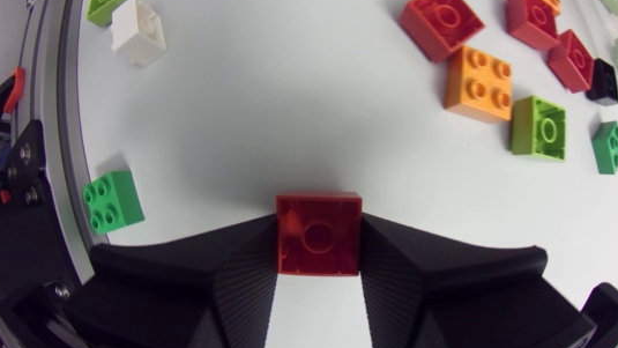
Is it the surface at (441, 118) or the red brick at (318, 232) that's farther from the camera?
The surface at (441, 118).

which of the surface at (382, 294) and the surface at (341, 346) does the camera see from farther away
The surface at (341, 346).

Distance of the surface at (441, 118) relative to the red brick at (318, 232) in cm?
About 8.6 cm.

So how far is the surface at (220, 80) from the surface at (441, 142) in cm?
About 12.1 cm.

